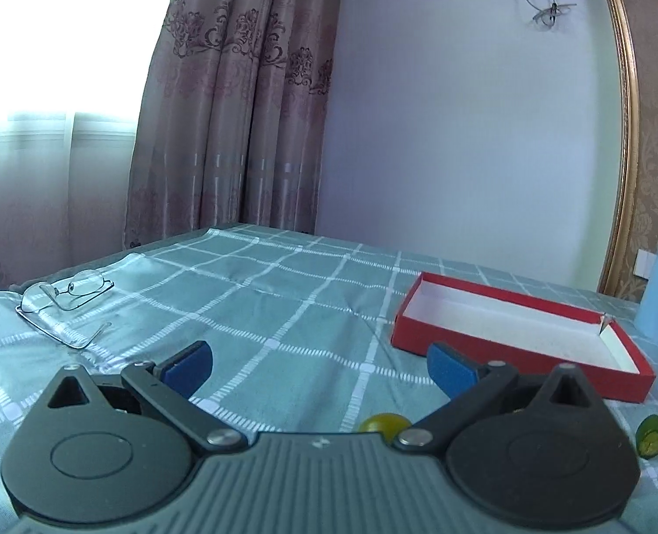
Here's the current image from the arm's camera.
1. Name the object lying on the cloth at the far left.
A pair of eyeglasses
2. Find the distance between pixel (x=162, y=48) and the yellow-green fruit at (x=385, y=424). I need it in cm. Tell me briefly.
Roughly 94.8 cm in a straight line.
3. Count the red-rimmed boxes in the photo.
There is one red-rimmed box.
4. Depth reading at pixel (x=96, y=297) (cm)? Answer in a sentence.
It's 29.8 cm away.
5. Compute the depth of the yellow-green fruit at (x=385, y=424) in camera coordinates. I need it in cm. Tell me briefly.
Roughly 16.8 cm from the viewpoint.
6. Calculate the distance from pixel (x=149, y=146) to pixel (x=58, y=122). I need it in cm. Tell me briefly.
27.8 cm
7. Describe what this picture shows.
A robot gripper reaches over a green checked cloth holding eyeglasses, a shallow red and white box and a round yellow-green item, with patterned curtains and a gold-framed pale panel behind.
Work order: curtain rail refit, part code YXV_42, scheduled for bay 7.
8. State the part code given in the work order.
The part code is YXV_42.
